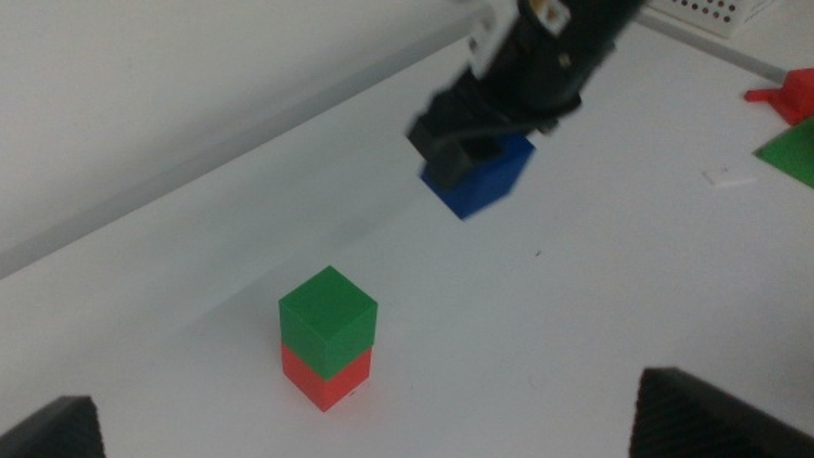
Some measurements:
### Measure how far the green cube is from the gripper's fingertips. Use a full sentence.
The green cube is located 0.330m from the end effector's fingertips.

